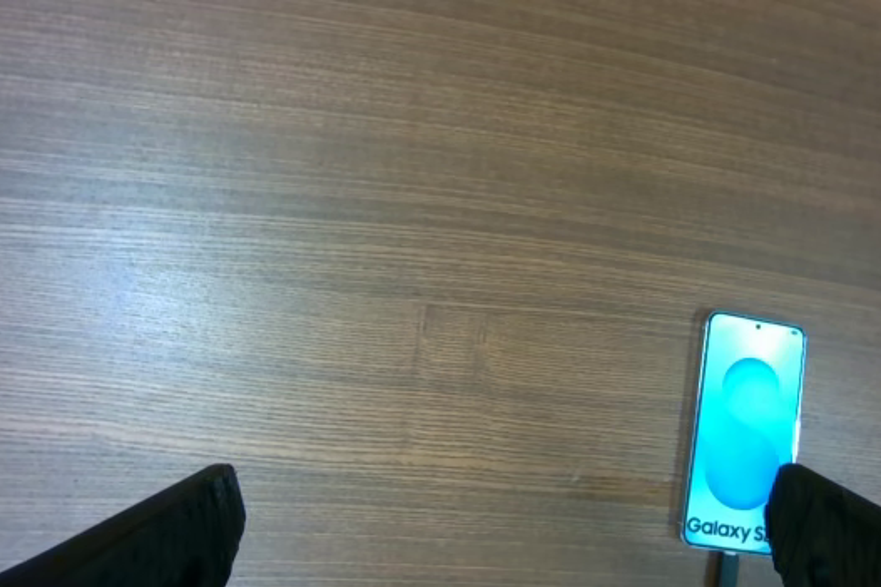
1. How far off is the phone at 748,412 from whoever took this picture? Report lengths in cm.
34.3 cm
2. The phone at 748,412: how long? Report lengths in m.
0.145 m
